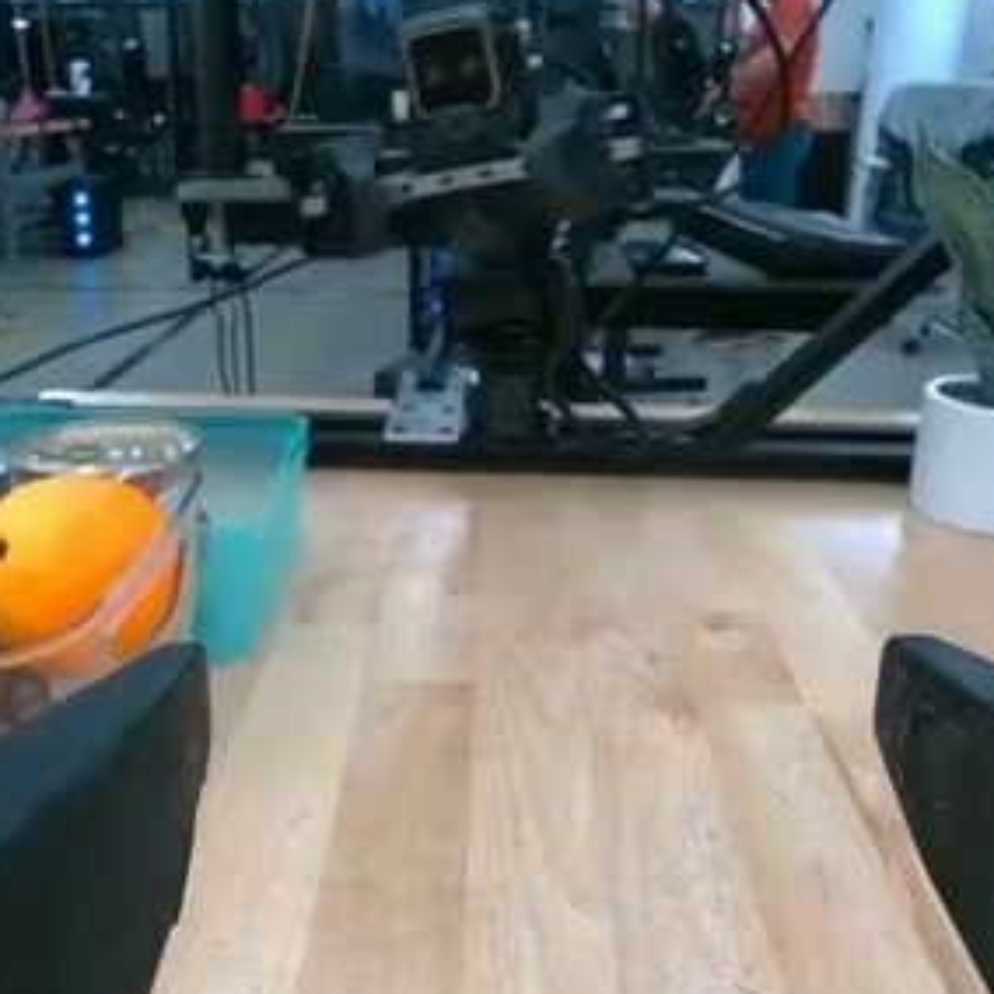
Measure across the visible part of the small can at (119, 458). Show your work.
Physical size ~ 8.7 cm
Edge pixels: (12, 458), (197, 458)
Apparent size = 197 - 12 = 185 px
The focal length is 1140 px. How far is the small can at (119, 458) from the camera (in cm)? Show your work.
Depth = focal length * physical size / apparent size = 1140 * 8.7 / 185 = 53.6 cm
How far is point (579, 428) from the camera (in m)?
0.78
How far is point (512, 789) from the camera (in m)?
0.42
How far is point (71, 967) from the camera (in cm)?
7.7
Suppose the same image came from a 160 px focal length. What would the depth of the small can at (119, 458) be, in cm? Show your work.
Depth = focal length * physical size / apparent size = 160 * 8.7 / 185 = 7.5 cm
